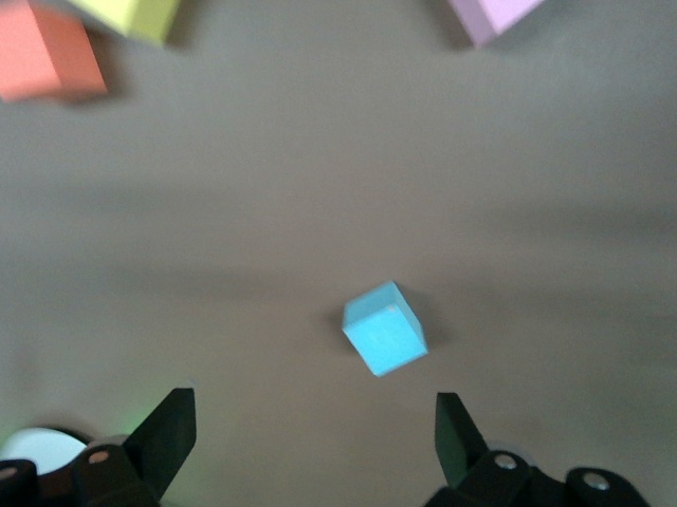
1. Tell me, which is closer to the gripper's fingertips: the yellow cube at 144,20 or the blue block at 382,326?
the blue block
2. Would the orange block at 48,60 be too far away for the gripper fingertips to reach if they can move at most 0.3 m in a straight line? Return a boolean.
true
